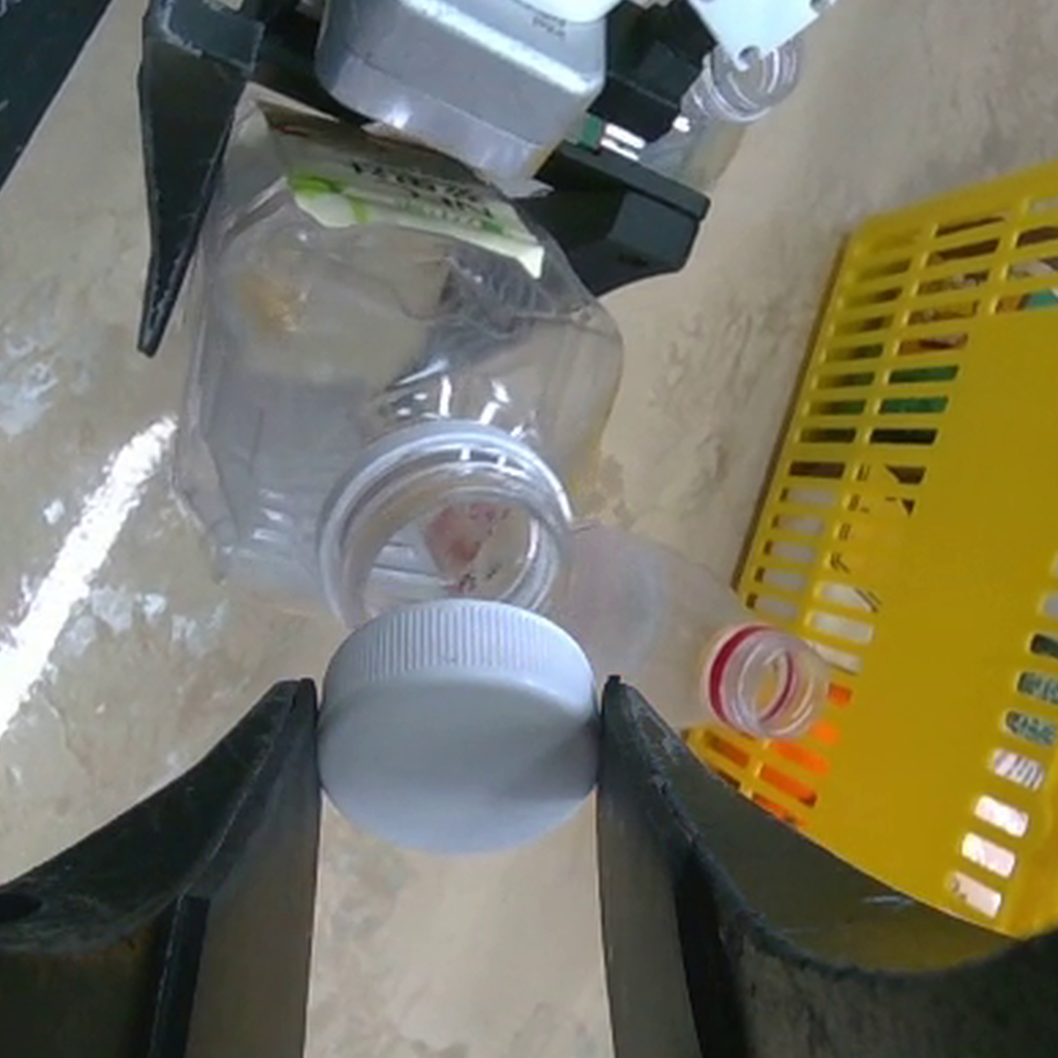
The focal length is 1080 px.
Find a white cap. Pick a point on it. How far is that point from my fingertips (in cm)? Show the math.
Where the fingertips would meet: pixel (459, 709), depth ≈ 14.9 cm
White cap: pixel (455, 723), depth ≈ 14.0 cm
Ahead = object depth - fingertip depth = 14.0 - 14.9 = -0.9 cm
Right of the fingertips ≈ -0.1 cm
Down from the fingertips ≈ 0.1 cm
Distance = √(ahead² + right² + down²) = √((-0.9)² + (-0.1)² + 0.1²) = 0.9 cm
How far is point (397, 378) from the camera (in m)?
0.187
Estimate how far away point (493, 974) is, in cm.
55.3
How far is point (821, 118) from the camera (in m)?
0.552
